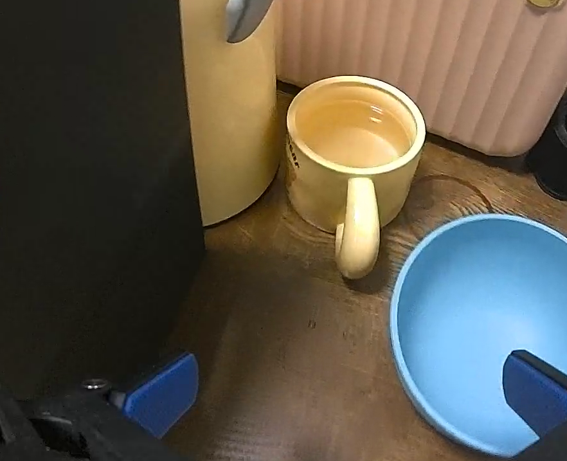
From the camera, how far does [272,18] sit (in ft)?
0.896

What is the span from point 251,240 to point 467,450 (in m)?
0.212

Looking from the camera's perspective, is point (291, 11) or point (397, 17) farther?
point (291, 11)

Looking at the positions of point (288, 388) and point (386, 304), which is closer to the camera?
point (288, 388)

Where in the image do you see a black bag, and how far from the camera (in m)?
[0,98], 0.112 m

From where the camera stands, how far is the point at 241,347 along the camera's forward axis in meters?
0.311

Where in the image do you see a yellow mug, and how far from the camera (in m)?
(354, 149), 0.356 m

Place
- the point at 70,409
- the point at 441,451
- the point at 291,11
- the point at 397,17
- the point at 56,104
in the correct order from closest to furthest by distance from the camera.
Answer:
the point at 70,409 → the point at 56,104 → the point at 441,451 → the point at 397,17 → the point at 291,11

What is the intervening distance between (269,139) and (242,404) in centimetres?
18.2

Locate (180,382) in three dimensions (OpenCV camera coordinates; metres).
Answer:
(-0.030, 0.042, 0.127)

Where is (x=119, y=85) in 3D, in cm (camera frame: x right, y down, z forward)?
(-6.2, -5.3, 16.6)

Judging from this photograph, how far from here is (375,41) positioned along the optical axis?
34.6 centimetres

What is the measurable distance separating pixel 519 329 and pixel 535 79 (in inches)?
7.09

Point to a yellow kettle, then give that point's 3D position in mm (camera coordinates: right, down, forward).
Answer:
(225, 65), at (-32, -88, 247)

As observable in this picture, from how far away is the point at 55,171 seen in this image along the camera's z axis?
15.0 centimetres

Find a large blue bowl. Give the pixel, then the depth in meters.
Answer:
[508,329], 0.296 meters

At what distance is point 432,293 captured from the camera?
0.289 m

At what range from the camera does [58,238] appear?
16.4cm

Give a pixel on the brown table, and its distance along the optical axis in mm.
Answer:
[290,323], 320 mm

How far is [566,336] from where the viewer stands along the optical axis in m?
0.270

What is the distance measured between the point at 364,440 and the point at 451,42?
27.9cm

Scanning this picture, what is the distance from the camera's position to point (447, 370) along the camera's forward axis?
28.7 centimetres
